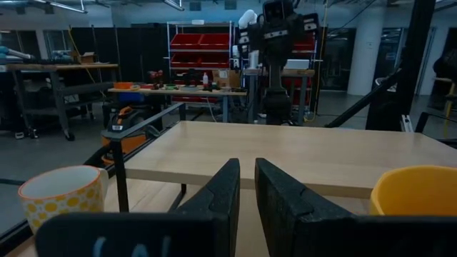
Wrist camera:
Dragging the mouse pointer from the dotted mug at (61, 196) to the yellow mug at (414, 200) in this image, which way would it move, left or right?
Right.
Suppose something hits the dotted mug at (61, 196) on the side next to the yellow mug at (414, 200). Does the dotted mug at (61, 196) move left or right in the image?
Left.
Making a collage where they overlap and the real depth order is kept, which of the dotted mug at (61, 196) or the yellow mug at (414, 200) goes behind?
The dotted mug.
